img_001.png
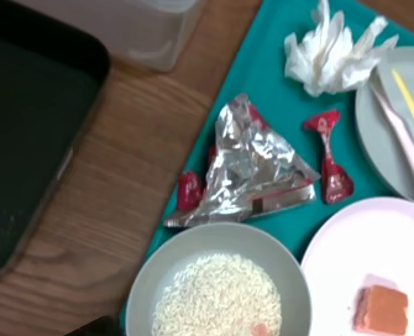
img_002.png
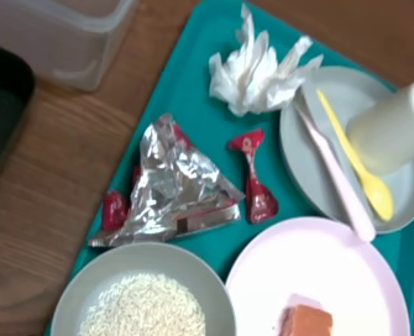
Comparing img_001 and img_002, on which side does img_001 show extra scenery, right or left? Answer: left
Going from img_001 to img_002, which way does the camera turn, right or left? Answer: right
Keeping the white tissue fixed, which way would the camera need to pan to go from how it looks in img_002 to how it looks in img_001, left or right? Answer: left
